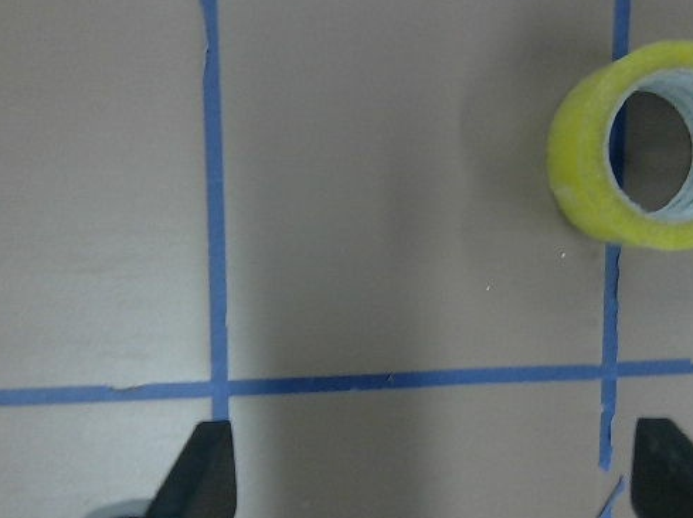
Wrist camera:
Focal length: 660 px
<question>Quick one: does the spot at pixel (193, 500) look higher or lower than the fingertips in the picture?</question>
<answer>Lower</answer>
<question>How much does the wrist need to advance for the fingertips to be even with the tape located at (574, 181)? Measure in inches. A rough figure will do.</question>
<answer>Approx. 8 inches</answer>
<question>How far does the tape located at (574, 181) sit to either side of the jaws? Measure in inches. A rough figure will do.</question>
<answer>Right 3 inches</answer>
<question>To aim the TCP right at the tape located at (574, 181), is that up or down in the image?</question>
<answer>Up</answer>
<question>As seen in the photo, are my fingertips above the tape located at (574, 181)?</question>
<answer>No</answer>
